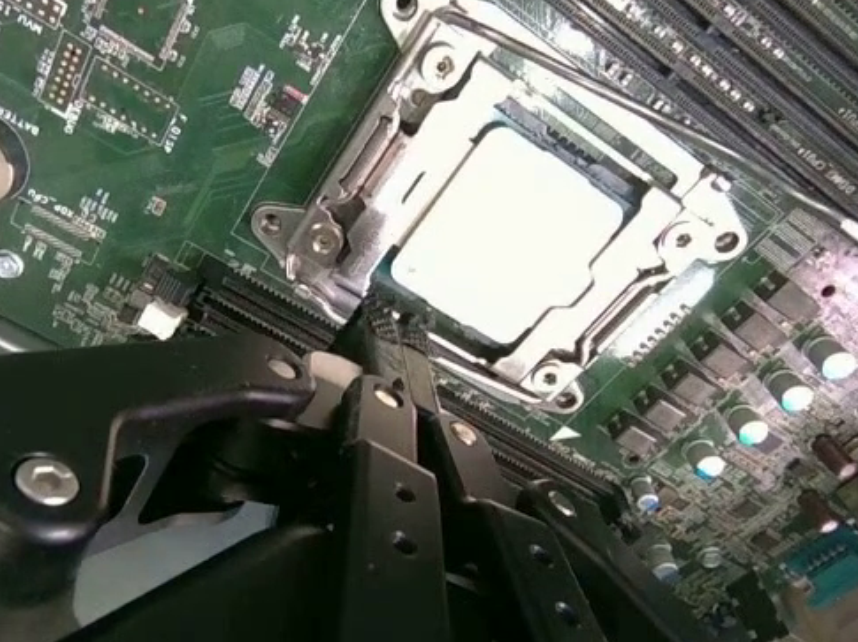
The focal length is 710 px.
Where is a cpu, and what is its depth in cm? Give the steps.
Pixel: (522, 232)
Opposite edges: (458, 319), (565, 163)
Size in the image = sqrt((565 - 458)^2 + (319 - 163)^2) = 189 px
Actual size ≈ 4.3 cm
Depth = focal length * actual size / size in the image = 710 * 4.3 / 189 = 16.2 cm
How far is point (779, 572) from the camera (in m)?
0.228
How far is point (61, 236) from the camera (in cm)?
17.4
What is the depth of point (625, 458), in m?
0.206
